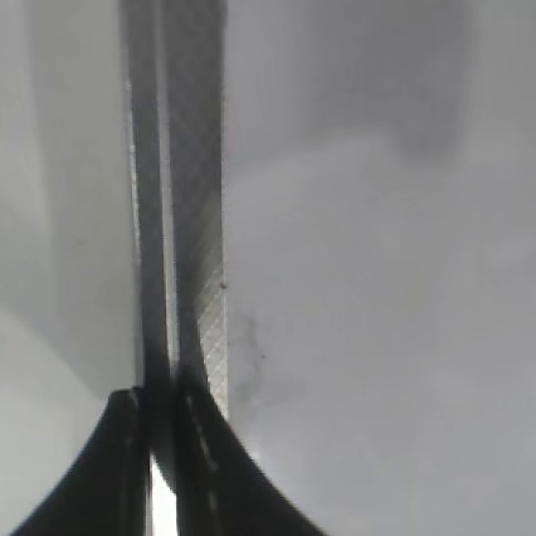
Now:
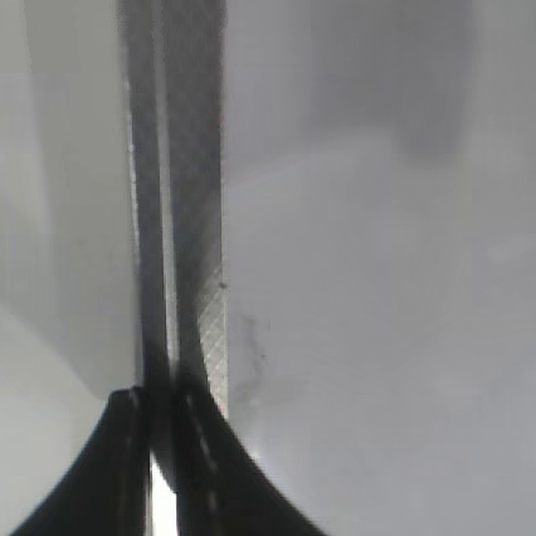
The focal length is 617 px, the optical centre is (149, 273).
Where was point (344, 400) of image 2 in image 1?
[343, 409]
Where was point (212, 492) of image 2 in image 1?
on the gripper
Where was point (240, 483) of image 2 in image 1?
on the gripper
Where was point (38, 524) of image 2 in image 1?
on the gripper
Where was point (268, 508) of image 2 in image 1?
on the gripper
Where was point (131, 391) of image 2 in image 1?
on the gripper
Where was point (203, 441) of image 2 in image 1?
on the gripper
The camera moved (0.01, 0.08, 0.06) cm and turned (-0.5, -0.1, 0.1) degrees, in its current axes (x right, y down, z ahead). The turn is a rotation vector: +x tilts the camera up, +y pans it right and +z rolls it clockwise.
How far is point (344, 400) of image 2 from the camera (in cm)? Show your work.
Same point in image 1: (343, 409)
Lens distortion: small
With the camera's turn undone = (343, 409) rotated by (0.5, 0.1, -0.1) degrees = (344, 403)
Shift in y = 403 − 400 = 3 px, too small to triangulate
Depth ≈ 14.4 cm
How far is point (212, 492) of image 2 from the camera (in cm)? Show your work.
Same point in image 1: it moves with the camera, so can't triangulate
Depth ≈ 8.2 cm
